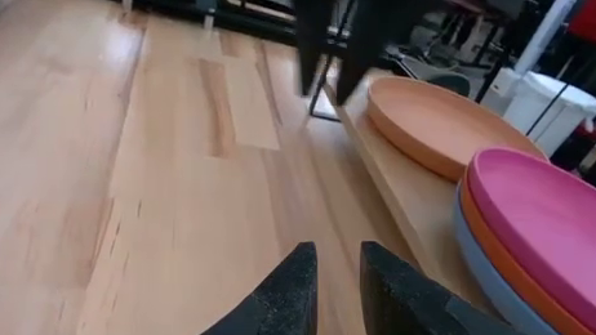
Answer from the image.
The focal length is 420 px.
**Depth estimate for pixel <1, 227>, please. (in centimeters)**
About 22.4 cm

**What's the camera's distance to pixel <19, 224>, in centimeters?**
About 22.9 cm

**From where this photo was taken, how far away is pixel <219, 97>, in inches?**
About 17.0 in

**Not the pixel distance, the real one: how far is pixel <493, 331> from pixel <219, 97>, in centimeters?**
About 39.9 cm

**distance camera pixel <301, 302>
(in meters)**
About 0.071 m

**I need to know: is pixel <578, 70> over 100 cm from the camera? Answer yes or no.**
Yes

